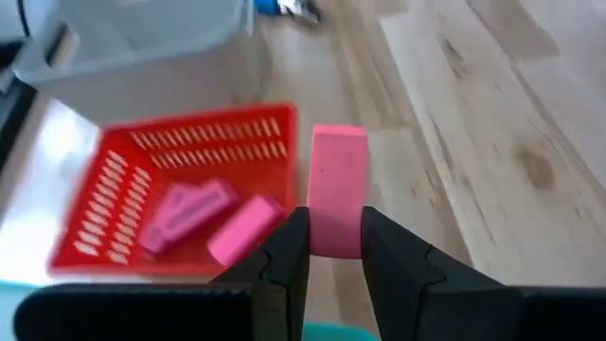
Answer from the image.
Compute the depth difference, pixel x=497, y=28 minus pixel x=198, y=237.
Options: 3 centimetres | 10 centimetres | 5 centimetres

5 centimetres

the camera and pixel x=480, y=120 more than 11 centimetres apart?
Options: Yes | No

Yes

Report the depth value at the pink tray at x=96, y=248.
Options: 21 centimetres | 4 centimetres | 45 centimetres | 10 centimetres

21 centimetres

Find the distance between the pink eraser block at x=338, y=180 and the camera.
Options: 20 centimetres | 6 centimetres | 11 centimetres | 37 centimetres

11 centimetres

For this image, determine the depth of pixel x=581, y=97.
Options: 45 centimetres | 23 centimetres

23 centimetres

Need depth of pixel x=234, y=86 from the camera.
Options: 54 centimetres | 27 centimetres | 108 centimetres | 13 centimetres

27 centimetres

